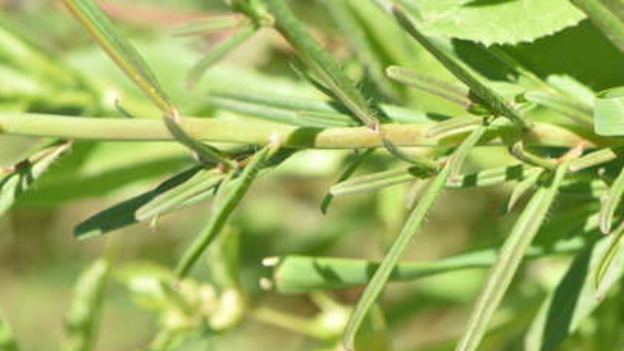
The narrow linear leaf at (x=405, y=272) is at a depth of 15 centimeters.
